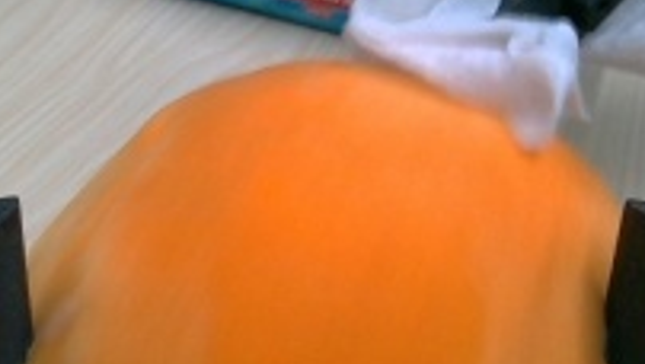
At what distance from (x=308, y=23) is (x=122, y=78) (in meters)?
0.09

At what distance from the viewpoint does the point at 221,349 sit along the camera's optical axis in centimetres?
8.2

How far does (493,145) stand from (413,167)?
1.7 centimetres

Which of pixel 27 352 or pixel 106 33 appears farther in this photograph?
pixel 106 33

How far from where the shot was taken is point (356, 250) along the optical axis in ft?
0.29

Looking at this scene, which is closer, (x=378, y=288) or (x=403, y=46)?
(x=378, y=288)

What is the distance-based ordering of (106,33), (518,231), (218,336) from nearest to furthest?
(218,336) → (518,231) → (106,33)

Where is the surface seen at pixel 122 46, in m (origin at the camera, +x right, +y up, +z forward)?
(-0.093, 0.063, 0.314)

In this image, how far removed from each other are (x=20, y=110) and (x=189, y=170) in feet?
0.66

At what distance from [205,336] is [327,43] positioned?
0.25 meters

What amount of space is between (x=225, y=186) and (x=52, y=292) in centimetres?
3.1

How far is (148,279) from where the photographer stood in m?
0.09

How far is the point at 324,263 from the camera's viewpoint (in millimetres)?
87

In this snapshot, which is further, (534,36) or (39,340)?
(534,36)

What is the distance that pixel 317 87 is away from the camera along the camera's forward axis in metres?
0.12

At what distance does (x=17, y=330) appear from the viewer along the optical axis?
0.09m

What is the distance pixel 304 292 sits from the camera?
85mm

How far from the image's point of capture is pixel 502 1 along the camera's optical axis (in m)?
0.12

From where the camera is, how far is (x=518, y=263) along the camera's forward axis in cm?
10.4

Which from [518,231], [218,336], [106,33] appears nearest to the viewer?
[218,336]

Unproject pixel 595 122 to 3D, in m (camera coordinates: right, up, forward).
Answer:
(0.107, 0.023, 0.286)

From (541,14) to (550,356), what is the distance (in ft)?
0.20

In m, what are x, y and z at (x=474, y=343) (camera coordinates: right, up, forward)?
(0.021, -0.023, 0.102)
